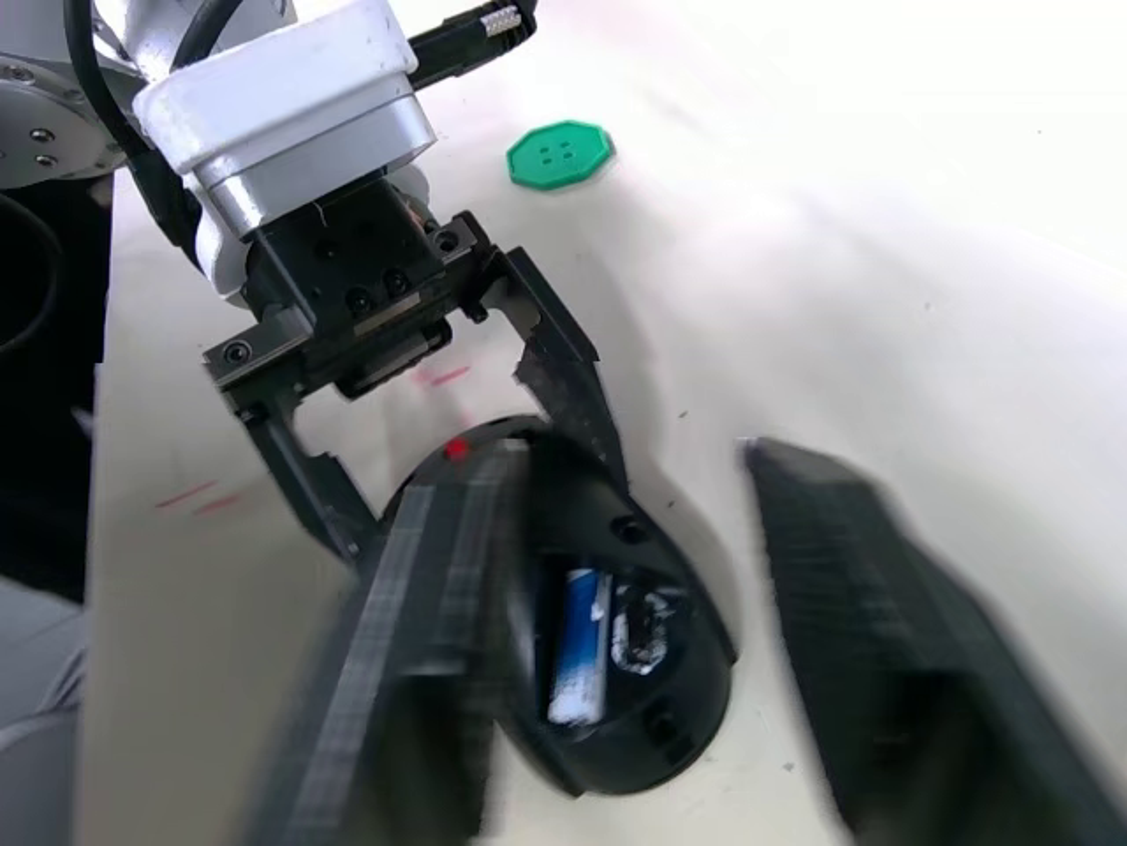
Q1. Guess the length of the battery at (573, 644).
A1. 3.4 cm

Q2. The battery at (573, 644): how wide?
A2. 1.1 cm

